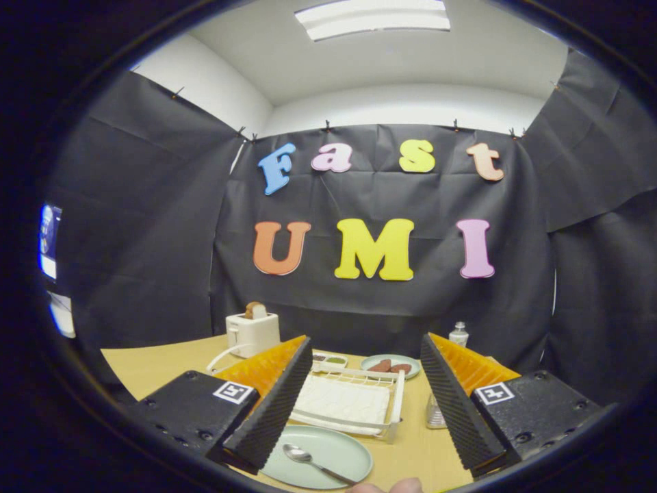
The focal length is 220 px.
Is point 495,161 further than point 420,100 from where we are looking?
No

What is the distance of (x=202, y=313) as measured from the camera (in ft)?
3.367

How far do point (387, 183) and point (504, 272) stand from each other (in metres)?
0.750

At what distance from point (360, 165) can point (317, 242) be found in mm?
517

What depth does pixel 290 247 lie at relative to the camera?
43.55 inches

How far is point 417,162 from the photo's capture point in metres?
1.011

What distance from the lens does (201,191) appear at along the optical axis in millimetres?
1058

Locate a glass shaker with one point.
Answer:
(434, 412)

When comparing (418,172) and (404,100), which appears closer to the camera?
(418,172)

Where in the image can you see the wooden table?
(159,370)

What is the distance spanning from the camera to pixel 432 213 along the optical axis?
0.925m

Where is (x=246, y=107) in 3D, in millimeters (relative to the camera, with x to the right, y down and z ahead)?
(-916, -1555, 1639)

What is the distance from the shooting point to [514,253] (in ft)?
2.427

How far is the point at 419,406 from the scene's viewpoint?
0.349 metres

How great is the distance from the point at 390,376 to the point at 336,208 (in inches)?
34.27

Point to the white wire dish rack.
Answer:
(354, 400)

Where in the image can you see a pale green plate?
[326,453]

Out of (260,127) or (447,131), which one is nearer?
(447,131)

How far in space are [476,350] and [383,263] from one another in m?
0.641

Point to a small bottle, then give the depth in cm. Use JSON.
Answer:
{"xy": [458, 334], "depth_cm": 51.0}

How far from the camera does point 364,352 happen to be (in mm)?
868

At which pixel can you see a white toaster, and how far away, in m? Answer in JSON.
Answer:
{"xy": [252, 332], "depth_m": 0.660}

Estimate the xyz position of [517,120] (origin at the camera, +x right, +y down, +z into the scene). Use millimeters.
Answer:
(1300, -1118, 868)
